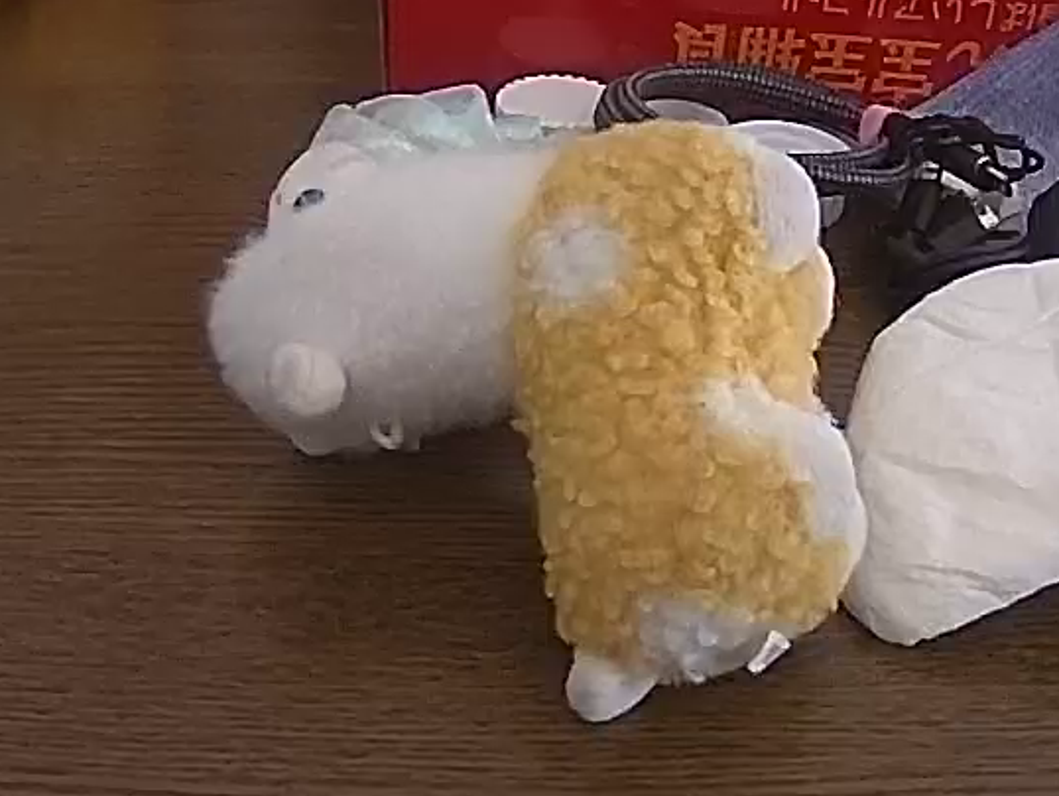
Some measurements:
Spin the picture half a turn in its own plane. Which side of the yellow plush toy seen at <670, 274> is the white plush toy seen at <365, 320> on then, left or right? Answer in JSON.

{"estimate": "right"}

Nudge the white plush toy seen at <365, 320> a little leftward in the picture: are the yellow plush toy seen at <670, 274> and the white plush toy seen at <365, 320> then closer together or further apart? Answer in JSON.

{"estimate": "further apart"}

